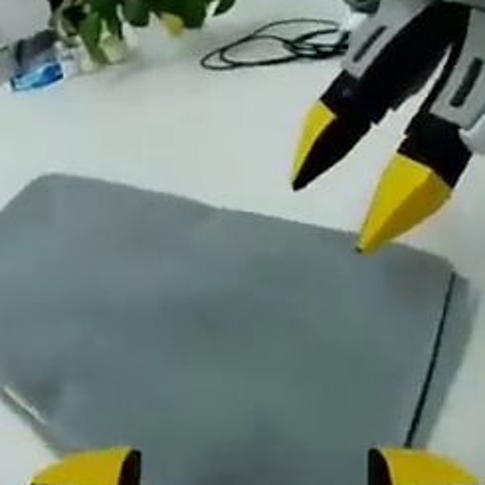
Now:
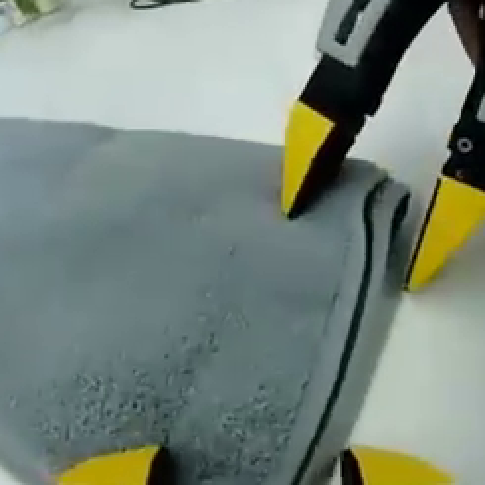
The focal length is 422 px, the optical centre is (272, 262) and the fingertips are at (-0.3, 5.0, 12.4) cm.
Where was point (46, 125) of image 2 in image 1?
[136, 193]
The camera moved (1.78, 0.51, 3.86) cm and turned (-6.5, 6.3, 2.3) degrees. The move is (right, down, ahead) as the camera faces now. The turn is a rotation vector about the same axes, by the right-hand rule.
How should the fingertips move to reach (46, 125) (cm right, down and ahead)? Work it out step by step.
Same point in image 1: (136, 193)
Lens distortion: too large to triangulate
Depth by eye: about 25.0 cm
Right of the camera: about -15.6 cm
Down from the camera: about -9.4 cm
From the fingertips = (right, down, depth) - fingertips = (-15.6, -9.4, 25.0) - (-0.3, 5.0, 12.4) = (-15.3, -14.4, 12.6) cm
Would the fingertips close on that exact spot? no
